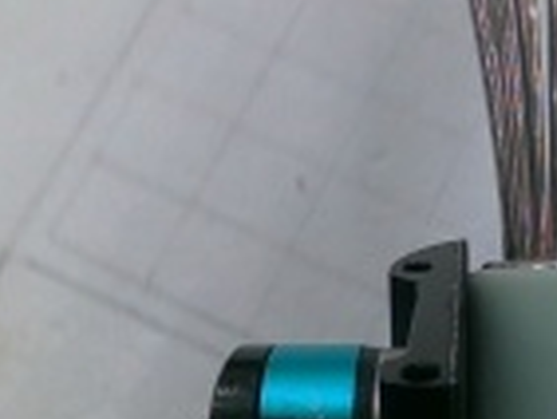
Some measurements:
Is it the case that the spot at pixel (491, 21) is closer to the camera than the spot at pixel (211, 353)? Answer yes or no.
yes
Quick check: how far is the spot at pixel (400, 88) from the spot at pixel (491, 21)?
96 mm
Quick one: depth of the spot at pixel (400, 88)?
192 mm
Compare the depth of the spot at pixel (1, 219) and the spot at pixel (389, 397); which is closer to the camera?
the spot at pixel (389, 397)
